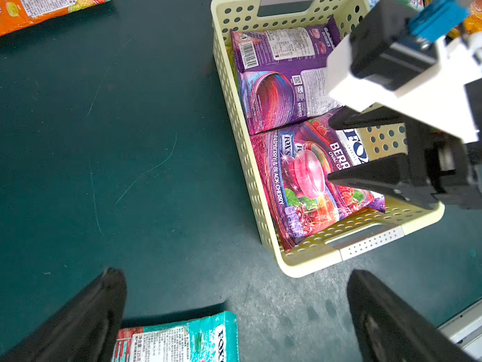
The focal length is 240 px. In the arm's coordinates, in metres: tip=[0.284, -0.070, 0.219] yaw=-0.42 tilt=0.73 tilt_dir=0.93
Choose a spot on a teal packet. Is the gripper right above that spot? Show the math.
Teal packet: at (176, 340)
Spot straight below the gripper: (205, 234)
Error right in the picture ≈ -0.028 m
Error up in the picture ≈ -0.098 m
Picture right, in the arm's axes = (cos(yaw), sin(yaw)) = (cos(-0.42), sin(-0.42)) = (0.913, -0.408)
Picture up, in the arm's axes = (-sin(yaw), cos(yaw)) = (0.408, 0.913)
Move = error right · picture right + error up · picture up = -0.028 · (0.913, -0.408) + (-0.098) · (0.408, 0.913) = (-0.066, -0.078) m
New position = tip + move = (0.284, -0.070) + (-0.066, -0.078) = (0.218, -0.148) m
Distance to move = √((-0.066)² + (-0.078)²) = 0.102 m
Lined up (within 0.02 m)? 0.102 ≥ 0.02, so no
